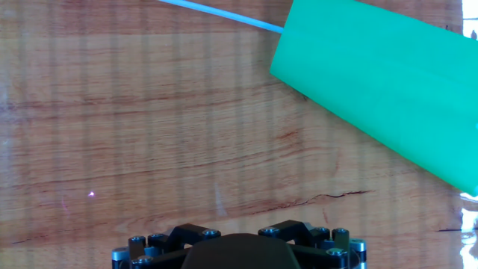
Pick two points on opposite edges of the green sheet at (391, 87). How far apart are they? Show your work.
Real span ≈ 15.0 cm
Edges: (366, 131), (428, 24)
Span in pixels = √((428 - 366)² + (131 - 24)²) = 124 px
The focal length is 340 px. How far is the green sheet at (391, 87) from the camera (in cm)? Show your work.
Distance from the camera = focal length × real span / span in pixels = 340 × 15.0 / 124 = 41.1 cm
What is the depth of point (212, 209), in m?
0.45
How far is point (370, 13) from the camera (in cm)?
42.1
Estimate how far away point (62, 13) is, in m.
0.44
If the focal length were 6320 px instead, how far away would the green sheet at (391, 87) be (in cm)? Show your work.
Distance from the camera = focal length × real span / span in pixels = 6320 × 15.0 / 124 = 764.5 cm
